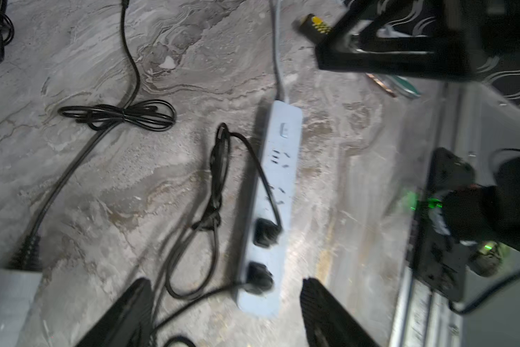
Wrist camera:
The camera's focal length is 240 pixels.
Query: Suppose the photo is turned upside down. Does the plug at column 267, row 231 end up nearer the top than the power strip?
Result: yes
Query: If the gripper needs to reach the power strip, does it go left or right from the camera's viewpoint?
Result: right
